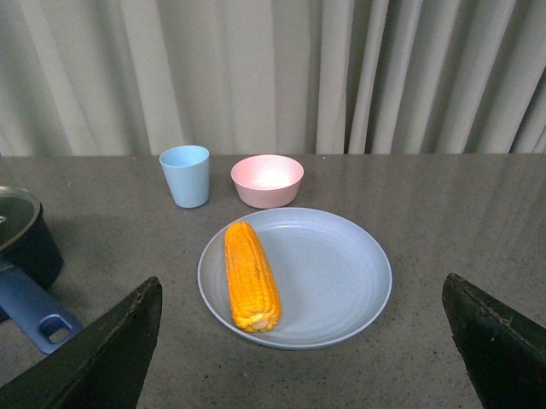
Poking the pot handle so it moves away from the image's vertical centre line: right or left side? right
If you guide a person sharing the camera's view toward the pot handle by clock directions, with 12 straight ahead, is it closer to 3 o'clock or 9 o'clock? 9 o'clock
